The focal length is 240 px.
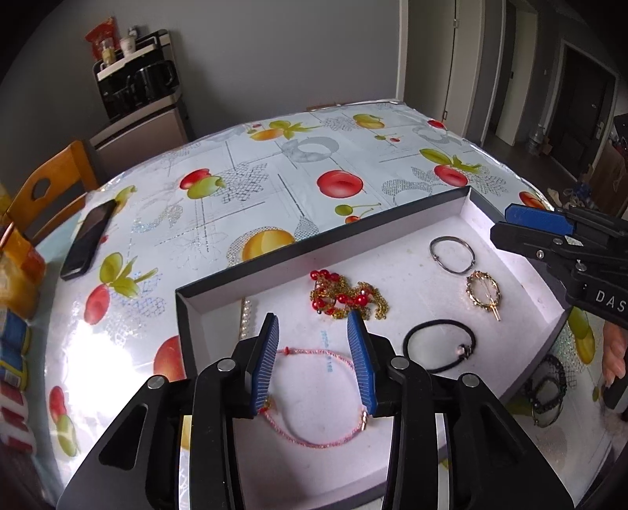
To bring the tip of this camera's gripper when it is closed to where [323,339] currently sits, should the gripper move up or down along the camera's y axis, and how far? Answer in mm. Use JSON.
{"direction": "down", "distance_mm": 22}

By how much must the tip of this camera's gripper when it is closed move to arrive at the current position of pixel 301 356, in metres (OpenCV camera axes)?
(-0.009, 0.033, 0.029)

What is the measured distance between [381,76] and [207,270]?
157.0cm

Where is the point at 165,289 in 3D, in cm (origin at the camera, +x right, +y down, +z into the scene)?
(-14.5, 2.9, 20.3)

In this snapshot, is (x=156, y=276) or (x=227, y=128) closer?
(x=156, y=276)

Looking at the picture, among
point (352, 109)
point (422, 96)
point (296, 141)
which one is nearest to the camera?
point (296, 141)

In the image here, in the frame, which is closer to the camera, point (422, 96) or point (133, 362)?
point (133, 362)

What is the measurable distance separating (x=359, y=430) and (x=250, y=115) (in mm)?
1364

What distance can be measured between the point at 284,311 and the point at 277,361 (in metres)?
0.04

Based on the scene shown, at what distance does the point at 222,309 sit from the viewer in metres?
0.18

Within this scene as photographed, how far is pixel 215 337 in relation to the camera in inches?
6.71

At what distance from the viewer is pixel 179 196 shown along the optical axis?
294 millimetres

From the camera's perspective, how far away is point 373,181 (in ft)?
0.92

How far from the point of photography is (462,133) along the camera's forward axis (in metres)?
1.71

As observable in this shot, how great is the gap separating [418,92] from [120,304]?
2.30m

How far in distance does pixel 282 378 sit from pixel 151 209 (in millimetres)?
293

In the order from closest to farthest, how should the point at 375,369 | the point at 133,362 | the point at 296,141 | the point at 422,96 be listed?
the point at 375,369 < the point at 133,362 < the point at 296,141 < the point at 422,96

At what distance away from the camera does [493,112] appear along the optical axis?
1.91m

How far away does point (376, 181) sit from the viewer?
281 mm

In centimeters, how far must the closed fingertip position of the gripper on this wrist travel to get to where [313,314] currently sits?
4.9

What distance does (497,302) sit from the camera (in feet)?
0.53

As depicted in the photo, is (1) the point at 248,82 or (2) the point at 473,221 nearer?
(2) the point at 473,221

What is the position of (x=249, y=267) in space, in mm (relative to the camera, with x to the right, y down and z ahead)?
(-47, 5, 168)

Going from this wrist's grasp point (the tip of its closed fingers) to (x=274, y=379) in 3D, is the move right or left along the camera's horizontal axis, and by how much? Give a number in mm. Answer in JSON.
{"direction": "left", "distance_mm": 28}

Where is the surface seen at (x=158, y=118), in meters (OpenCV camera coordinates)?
(-0.576, -0.523, 0.641)

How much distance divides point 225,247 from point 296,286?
88mm

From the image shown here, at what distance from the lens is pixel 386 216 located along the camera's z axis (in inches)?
7.52
